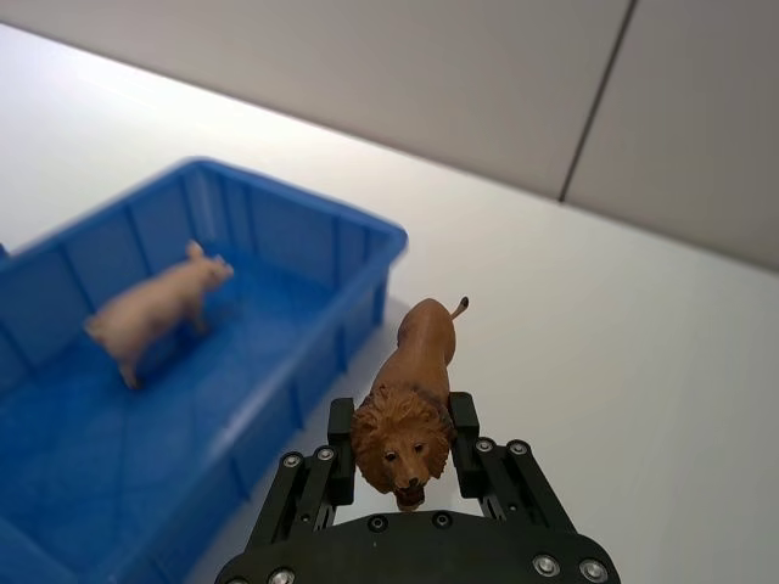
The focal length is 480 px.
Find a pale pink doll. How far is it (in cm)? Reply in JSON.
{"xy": [156, 312], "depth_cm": 27.1}
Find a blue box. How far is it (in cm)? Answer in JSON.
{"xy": [330, 232], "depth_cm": 32.5}
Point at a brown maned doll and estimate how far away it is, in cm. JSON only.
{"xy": [410, 394], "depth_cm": 15.8}
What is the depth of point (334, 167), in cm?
49.9
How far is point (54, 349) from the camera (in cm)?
28.9
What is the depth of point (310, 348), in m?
0.23
